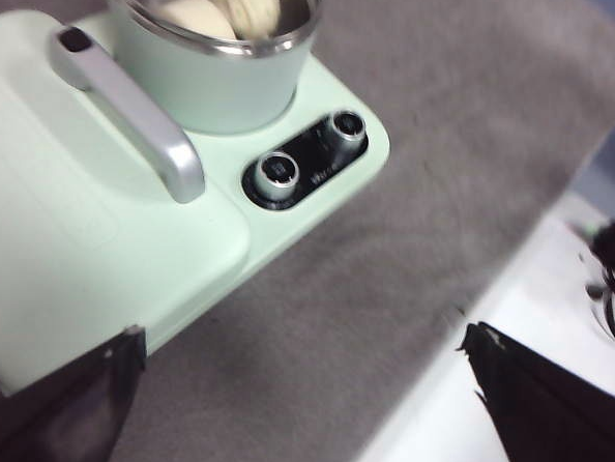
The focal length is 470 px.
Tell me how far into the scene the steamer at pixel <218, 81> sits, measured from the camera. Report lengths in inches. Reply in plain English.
Measured from the camera, the steamer at pixel <218, 81> is 12.9 in away.

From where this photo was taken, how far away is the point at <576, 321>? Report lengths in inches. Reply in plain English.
Measured from the camera, the point at <576, 321> is 17.8 in away.

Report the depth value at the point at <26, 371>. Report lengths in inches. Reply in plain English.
The point at <26, 371> lies at roughly 9.5 in from the camera.

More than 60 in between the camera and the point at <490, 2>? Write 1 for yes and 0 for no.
0

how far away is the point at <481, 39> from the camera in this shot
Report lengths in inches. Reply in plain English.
The estimated depth of the point at <481, 39> from the camera is 25.2 in.

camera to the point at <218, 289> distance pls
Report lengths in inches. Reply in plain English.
The point at <218, 289> appears at a camera distance of 12.0 in.

